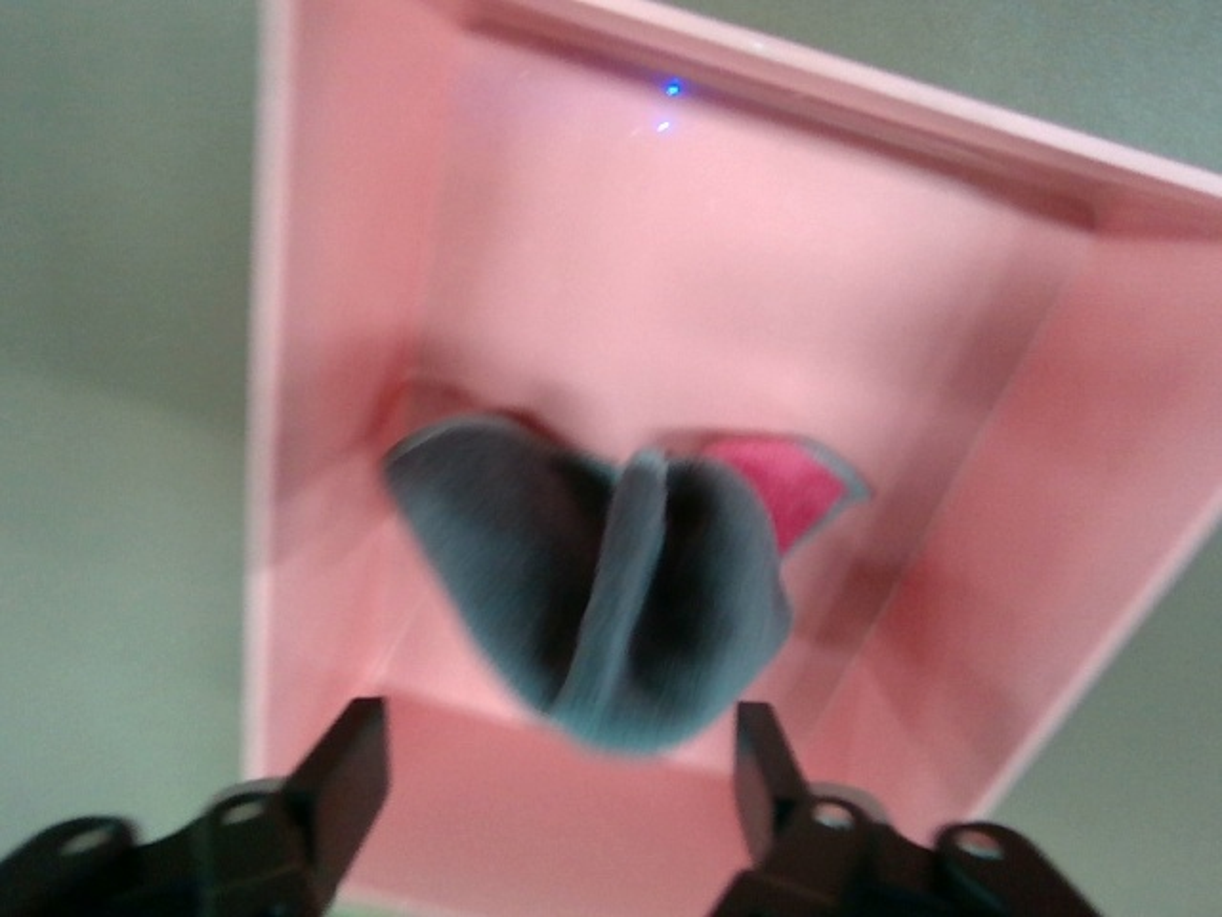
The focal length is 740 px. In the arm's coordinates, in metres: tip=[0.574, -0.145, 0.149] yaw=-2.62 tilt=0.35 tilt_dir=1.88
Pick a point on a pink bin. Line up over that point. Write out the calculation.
Pink bin: pixel (631, 220)
Going straight down, the gripper lands at: (595, 551)
Gap right in the picture ≈ 0.007 m
Gap up in the picture ≈ 0.087 m
Picture right, in the arm's axes = (cos(yaw), sin(yaw)) = (cos(-2.62), sin(-2.62)) = (-0.867, -0.498)
Picture up, in the arm's axes = (-sin(yaw), cos(yaw)) = (0.498, -0.867)
Move = gap right × picture right + gap up × picture up = 0.007 × (-0.867, -0.498) + 0.087 × (0.498, -0.867) = (0.037, -0.079) m
Target = tip + move = (0.574, -0.145) + (0.037, -0.079) = (0.611, -0.224) m
Distance to move = √(0.037² + (-0.079)²) = 0.087 m
Lined up before moving (within 0.02 m)? 0.087 ≥ 0.02, so no
